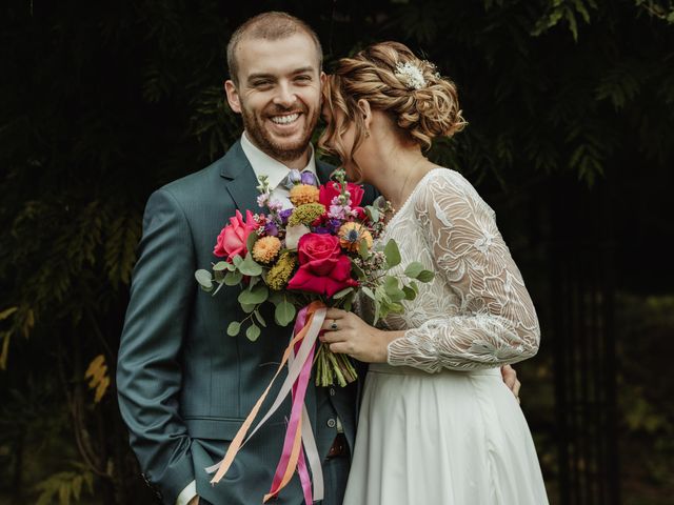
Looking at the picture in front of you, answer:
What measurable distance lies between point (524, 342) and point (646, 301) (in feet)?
24.0

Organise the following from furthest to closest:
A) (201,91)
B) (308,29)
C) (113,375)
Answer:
(113,375)
(201,91)
(308,29)

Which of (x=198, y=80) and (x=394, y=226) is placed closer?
(x=394, y=226)

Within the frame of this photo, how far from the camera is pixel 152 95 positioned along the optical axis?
3449 millimetres

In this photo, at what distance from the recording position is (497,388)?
2.91 metres

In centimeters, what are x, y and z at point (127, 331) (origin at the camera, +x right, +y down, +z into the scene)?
(-62, 23, 265)

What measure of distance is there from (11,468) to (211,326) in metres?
4.33

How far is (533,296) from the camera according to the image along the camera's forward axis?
588 cm

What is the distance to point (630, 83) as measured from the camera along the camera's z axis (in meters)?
3.45

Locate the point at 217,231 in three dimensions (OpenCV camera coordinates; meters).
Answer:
(-0.36, -0.06, 2.69)

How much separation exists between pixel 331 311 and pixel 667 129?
1937 millimetres

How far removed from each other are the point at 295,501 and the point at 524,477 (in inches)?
28.7

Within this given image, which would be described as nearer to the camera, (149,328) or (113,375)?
(149,328)

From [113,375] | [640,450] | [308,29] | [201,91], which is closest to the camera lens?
[308,29]

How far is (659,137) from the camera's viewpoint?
3.76m

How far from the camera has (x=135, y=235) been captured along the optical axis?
3.66 m

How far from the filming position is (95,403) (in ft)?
13.5

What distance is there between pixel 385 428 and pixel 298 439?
34 centimetres

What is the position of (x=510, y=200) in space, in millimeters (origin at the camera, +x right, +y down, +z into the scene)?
(922, -277, 4785)

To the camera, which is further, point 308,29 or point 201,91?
point 201,91

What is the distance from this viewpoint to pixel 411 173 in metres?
2.85

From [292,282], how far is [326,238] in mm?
147

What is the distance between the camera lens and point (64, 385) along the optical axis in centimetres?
428
